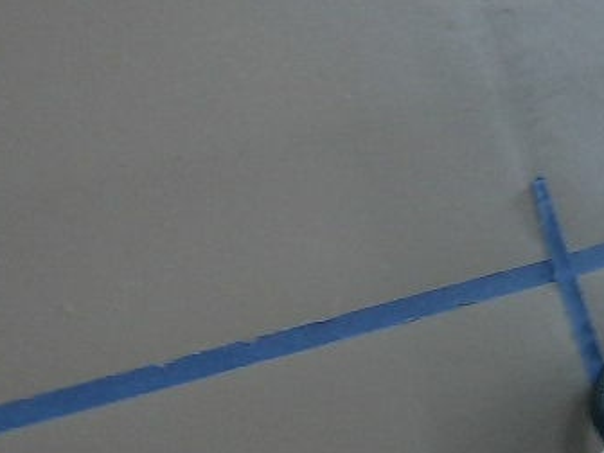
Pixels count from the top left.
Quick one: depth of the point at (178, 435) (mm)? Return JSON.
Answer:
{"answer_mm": 298}
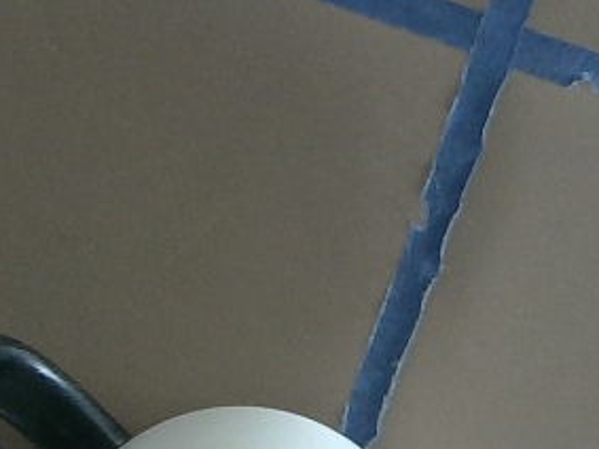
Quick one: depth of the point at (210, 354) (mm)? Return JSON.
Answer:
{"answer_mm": 230}
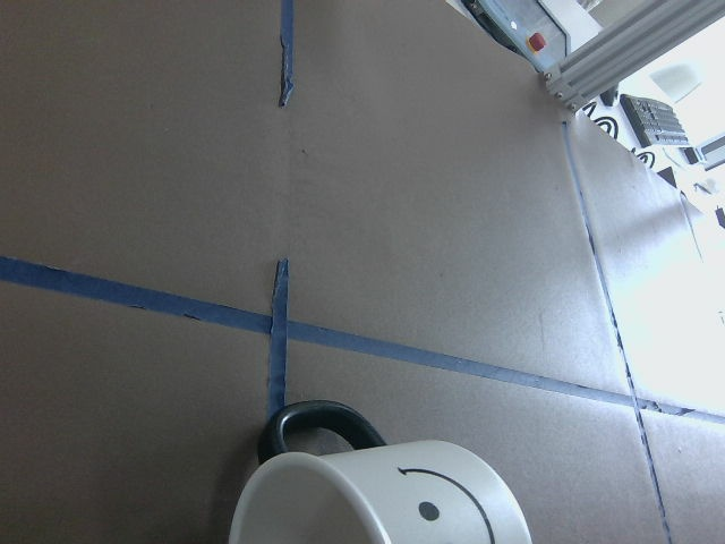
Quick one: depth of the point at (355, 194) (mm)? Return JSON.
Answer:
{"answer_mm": 351}
